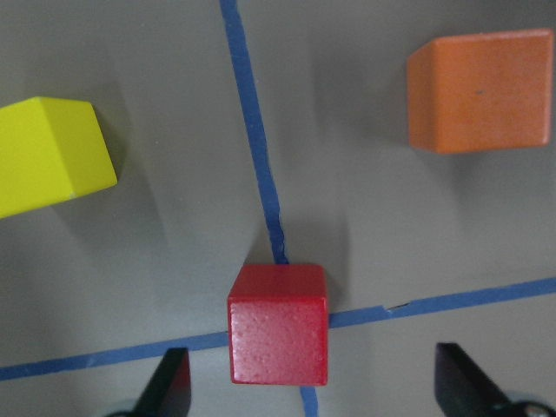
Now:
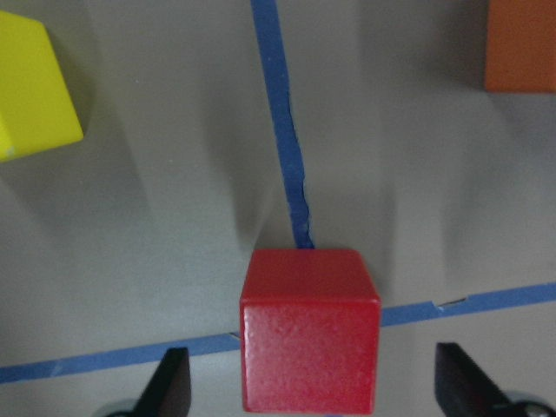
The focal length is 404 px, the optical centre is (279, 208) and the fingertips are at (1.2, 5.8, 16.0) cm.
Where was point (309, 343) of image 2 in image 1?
[277, 330]
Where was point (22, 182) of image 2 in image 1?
[70, 213]
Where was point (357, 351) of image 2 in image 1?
[312, 336]
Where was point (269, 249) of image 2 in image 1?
[254, 265]
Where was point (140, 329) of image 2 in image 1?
[156, 329]
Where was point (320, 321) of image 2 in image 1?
[284, 313]
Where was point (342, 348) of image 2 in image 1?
[301, 334]
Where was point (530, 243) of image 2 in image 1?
[455, 260]
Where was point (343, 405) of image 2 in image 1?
[304, 378]
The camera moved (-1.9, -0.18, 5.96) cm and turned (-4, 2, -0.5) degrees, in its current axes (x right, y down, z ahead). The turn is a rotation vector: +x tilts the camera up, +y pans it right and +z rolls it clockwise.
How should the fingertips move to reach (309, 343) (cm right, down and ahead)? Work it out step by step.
Match in image 1: (277, 330)
Lens distortion: small
Corrected for the turn = (277, 330) rotated by (4, -2, 0.5) degrees = (262, 300)
Disparity in x = 262 − 309 = -47 px
Pixels from centre = 262 − 279 = -17 px
Depth = (focal length × move right − pixels from centre × move ahead) / disparity = (404 × (-1.9) − (-17) × 5.96) / (-47) = (-767.6 − (-101.32)) / (-47) = -666.28 / (-47) = 14.2 cm
Right of the camera = (x − centre x) × depth / focal length = (309 − 279) × 14.2 / 404 = 1.1 cm
Down from the camera = (y − centre y) × depth / focal length = (343 − 208) × 14.2 / 404 = 4.7 cm
From the fingertips = (right, down, depth) − fingertips = (1.1, 4.7, 14.2) − (1.2, 5.8, 16.0) = (-0.1, -1.1, -1.8) cm
Between the fingers? maybe
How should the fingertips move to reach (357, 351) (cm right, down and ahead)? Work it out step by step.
Match in image 1: (312, 336)
Lens distortion: small
Corrected for the turn = (312, 336) rotated by (4, -2, 0.5) degrees = (296, 306)
Disparity in x = 296 − 357 = -61 px
Pixels from centre = 296 − 279 = 17 px
Depth = (focal length × move right − pixels from centre × move ahead) / disparity = (404 × (-1.9) − 17 × 5.96) / (-61) = (-767.6 − 101.32) / (-61) = -868.92 / (-61) = 14.2 cm
Right of the camera = (x − centre x) × depth / focal length = (357 − 279) × 14.2 / 404 = 2.7 cm
Down from the camera = (y − centre y) × depth / focal length = (351 − 208) × 14.2 / 404 = 5.0 cm
From the fingertips = (right, down, depth) − fingertips = (2.7, 5.0, 14.2) − (1.2, 5.8, 16.0) = (1.5, -0.8, -1.8) cm
Between the fingers? yes
